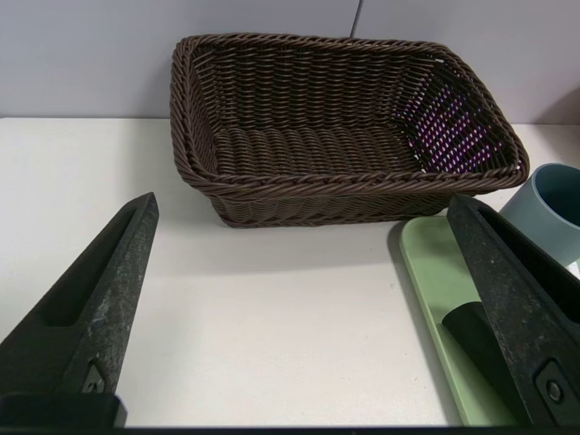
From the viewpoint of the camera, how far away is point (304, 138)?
446mm

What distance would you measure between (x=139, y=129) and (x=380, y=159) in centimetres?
27.4

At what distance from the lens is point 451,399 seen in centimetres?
30.6

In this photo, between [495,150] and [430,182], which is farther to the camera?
[495,150]

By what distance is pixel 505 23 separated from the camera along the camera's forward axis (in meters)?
0.423

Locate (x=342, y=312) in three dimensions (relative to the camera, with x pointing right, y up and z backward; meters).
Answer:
(0.044, -0.081, -0.335)

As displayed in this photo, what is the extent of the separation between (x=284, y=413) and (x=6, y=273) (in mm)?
251

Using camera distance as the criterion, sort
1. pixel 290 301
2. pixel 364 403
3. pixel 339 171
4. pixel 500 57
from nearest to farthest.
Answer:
pixel 364 403
pixel 290 301
pixel 339 171
pixel 500 57

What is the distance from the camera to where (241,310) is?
1.055 ft

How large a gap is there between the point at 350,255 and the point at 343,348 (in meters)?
0.089

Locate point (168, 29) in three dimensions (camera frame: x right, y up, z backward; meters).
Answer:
(-0.117, 0.182, -0.369)

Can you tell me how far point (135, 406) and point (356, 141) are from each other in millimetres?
346

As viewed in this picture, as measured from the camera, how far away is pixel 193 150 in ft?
0.947

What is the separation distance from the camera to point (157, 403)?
27.1 centimetres

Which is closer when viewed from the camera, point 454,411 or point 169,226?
point 454,411

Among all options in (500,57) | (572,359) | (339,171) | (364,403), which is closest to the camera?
(572,359)

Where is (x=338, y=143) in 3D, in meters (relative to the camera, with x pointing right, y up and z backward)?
(0.055, 0.085, -0.450)

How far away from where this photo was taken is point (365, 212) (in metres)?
0.373

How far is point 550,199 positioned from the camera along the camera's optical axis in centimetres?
35.1

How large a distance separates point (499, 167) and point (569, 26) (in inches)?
8.67

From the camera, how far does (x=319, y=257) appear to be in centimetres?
36.4

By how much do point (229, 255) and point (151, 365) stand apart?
0.366ft

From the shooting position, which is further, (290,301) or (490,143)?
(490,143)
